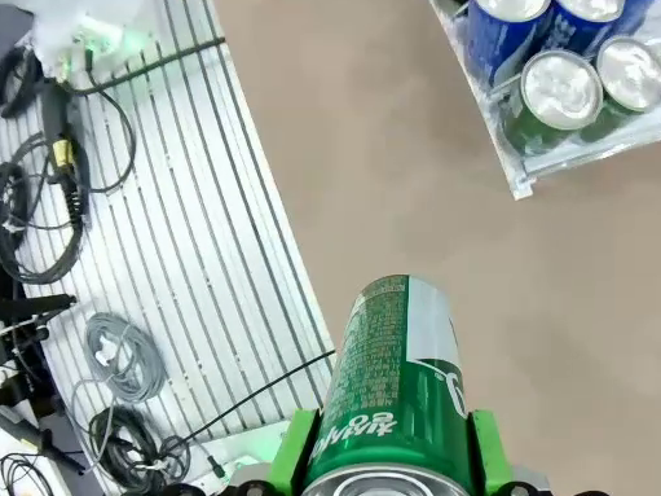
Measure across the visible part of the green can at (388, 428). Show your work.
Real size ≈ 4.0 cm
Edges: (317, 437), (464, 419)
Size in the image = √((464 − 317)² + (437 − 419)²) = 148 px
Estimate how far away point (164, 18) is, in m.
0.54
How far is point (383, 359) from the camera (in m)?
0.14
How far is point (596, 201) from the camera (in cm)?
38.2
